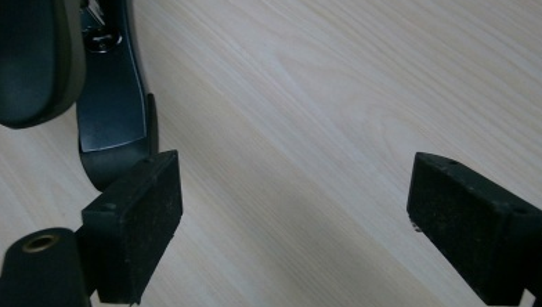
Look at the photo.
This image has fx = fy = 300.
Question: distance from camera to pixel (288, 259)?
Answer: about 7.3 inches

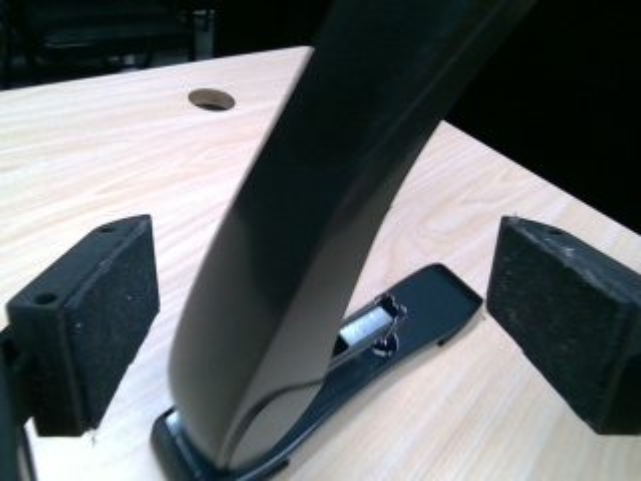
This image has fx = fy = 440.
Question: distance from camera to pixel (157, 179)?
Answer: about 13.5 inches

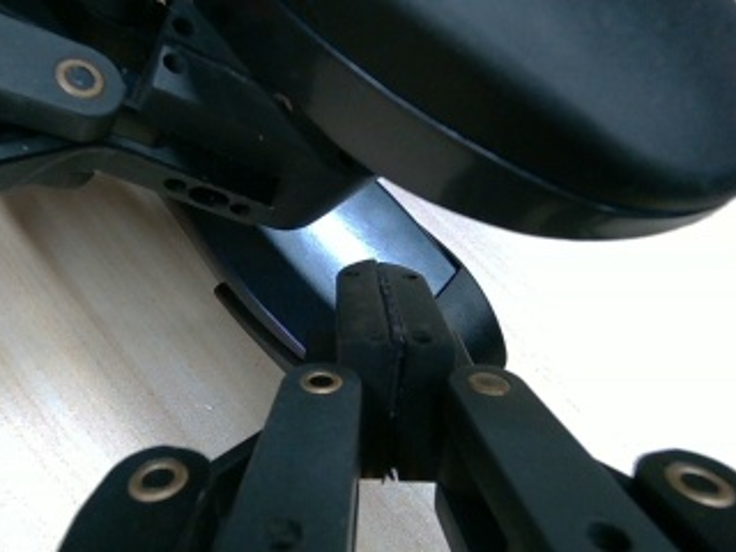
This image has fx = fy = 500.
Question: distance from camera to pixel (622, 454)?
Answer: about 5.1 inches

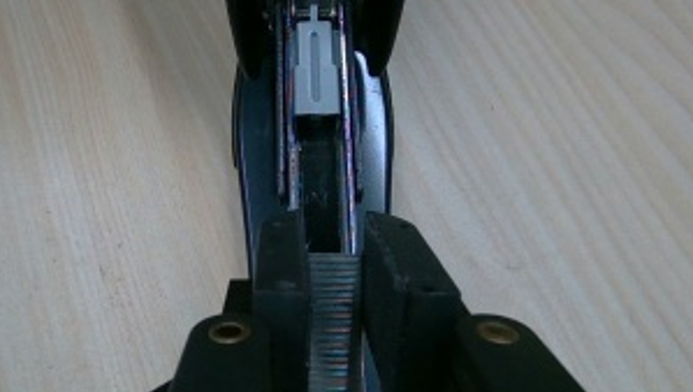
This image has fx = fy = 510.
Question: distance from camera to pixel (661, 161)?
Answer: about 7.4 inches

